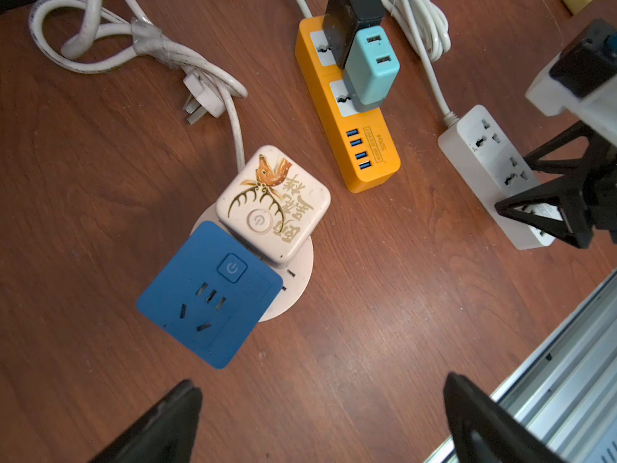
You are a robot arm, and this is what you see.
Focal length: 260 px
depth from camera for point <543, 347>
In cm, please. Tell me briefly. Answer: Roughly 27.7 cm from the viewpoint.
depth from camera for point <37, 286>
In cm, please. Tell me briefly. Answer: Roughly 21.6 cm from the viewpoint.
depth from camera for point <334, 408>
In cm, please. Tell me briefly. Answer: Roughly 23.5 cm from the viewpoint.
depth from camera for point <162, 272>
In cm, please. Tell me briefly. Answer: Roughly 14.8 cm from the viewpoint.
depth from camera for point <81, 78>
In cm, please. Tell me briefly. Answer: Roughly 24.3 cm from the viewpoint.
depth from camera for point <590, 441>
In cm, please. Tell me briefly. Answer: Roughly 25.7 cm from the viewpoint.
